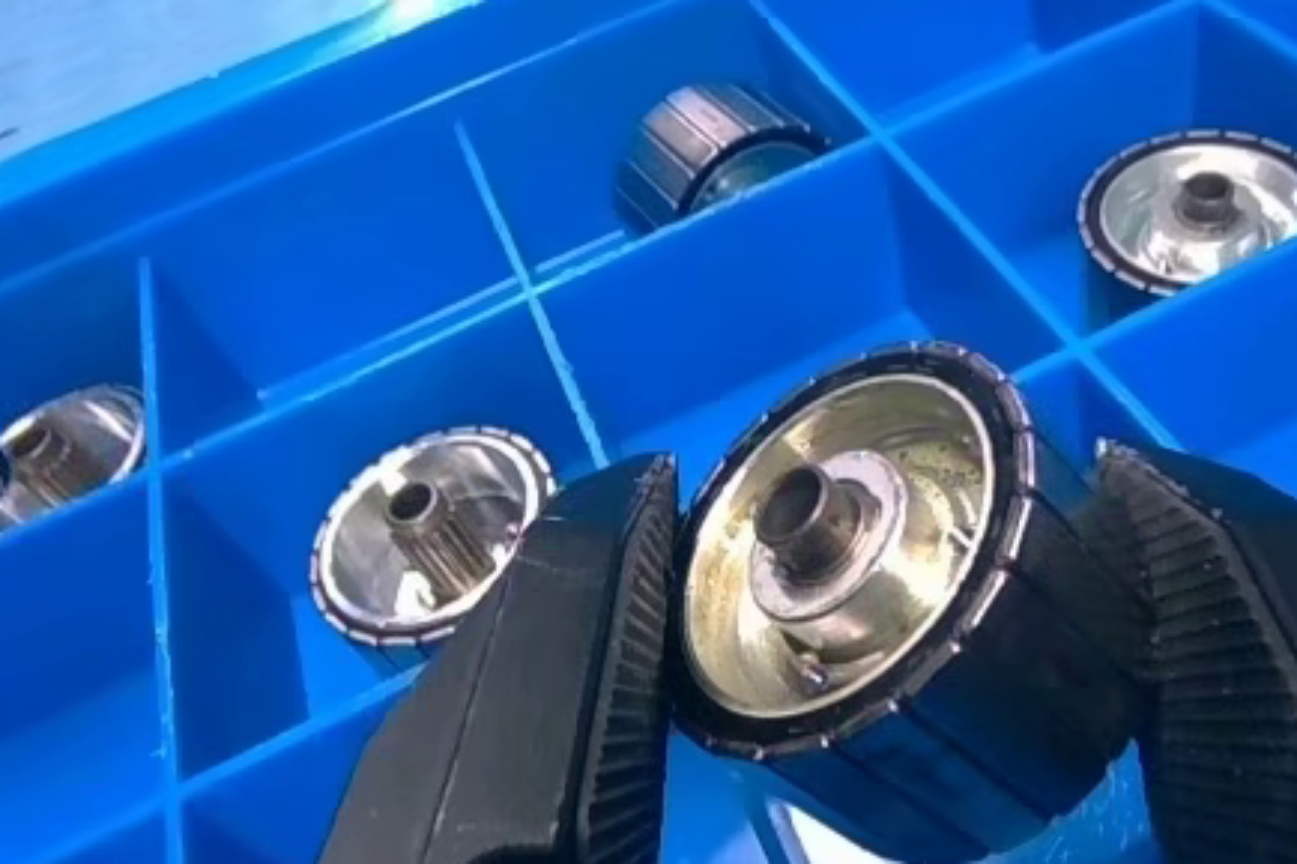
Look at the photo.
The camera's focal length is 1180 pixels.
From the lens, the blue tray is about 12.9 centimetres away.
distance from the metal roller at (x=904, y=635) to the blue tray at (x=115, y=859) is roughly 10.2 centimetres
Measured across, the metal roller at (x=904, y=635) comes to 3.1 centimetres.
